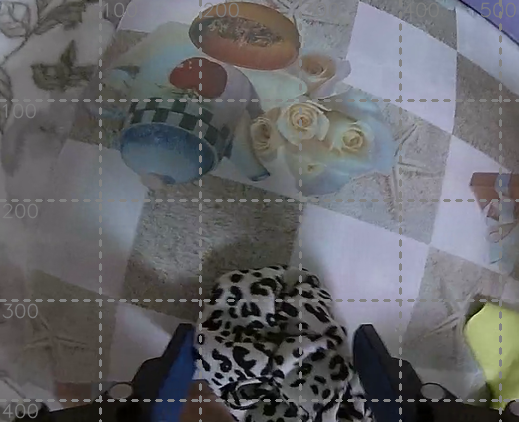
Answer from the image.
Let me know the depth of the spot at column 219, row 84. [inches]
5.3 in.

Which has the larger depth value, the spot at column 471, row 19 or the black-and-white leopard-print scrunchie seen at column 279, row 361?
The spot at column 471, row 19.

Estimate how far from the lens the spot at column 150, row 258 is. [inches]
5.0 in.

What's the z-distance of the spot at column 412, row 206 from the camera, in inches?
5.5 in.

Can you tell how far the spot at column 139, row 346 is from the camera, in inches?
4.9 in.

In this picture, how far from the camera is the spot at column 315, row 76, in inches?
5.5 in.

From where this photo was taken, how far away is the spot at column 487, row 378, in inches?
5.4 in.

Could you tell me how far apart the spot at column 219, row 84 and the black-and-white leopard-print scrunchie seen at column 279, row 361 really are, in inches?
4.6 in.

